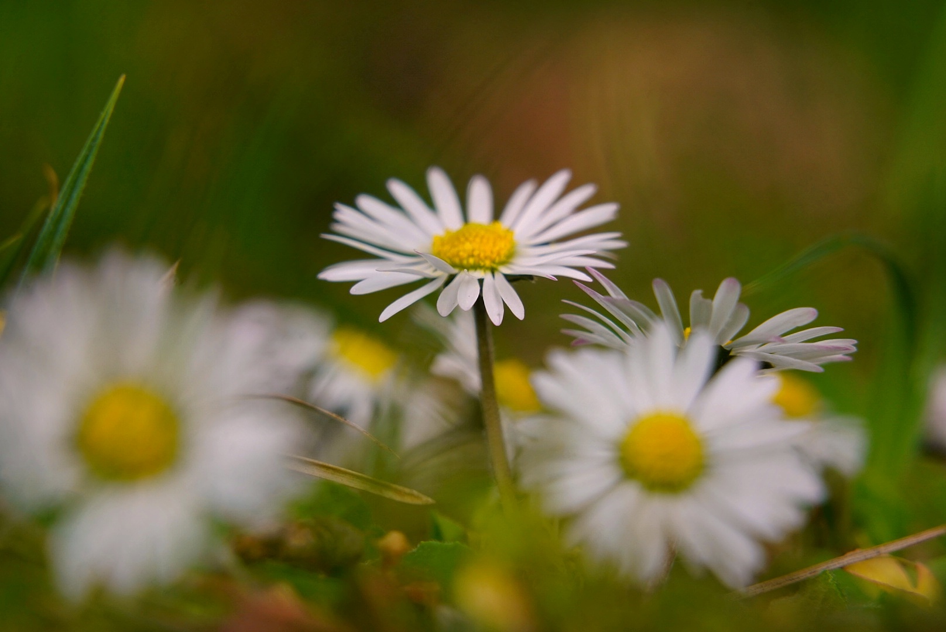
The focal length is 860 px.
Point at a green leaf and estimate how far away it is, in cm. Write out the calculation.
Position in the image: (68, 196)
Edges: (21, 281), (123, 75)
Apparent size = sqrt((123 - 21)^2 + (281 - 75)^2) = 230 px
Actual size ≈ 1.9 cm
Distance = focal length * actual size / apparent size = 860 * 1.9 / 230 = 7.1 cm
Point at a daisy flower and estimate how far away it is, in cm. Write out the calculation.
Position in the image: (667, 458)
Edges: (531, 418), (803, 509)
Apparent size = sqrt((803 - 531)^2 + (509 - 418)^2) = 287 px
Actual size ≈ 1.8 cm
Distance = focal length * actual size / apparent size = 860 * 1.8 / 287 = 5.4 cm
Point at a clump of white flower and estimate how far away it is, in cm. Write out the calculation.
Position in the image: (715, 323)
Edges: (571, 303), (854, 345)
Apparent size = sqrt((854 - 571)^2 + (345 - 303)^2) = 286 px
Actual size ≈ 2.1 cm
Distance = focal length * actual size / apparent size = 860 * 2.1 / 286 = 6.3 cm
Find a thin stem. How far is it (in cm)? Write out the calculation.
Position in the image: (492, 408)
Edges: (479, 300), (507, 508)
Apparent size = sqrt((507 - 479)^2 + (508 - 300)^2) = 210 px
Actual size ≈ 1.7 cm
Distance = focal length * actual size / apparent size = 860 * 1.7 / 210 = 7.0 cm
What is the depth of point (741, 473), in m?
0.05
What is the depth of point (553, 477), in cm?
5.5
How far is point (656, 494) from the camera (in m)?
0.05
